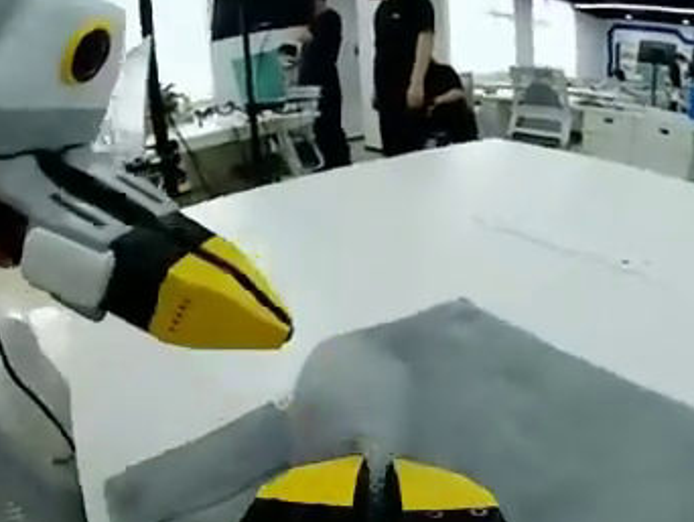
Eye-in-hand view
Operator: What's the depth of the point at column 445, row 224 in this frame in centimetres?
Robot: 60 cm
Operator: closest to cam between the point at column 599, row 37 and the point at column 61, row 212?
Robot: the point at column 61, row 212
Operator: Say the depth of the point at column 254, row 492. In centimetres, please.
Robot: 23 cm
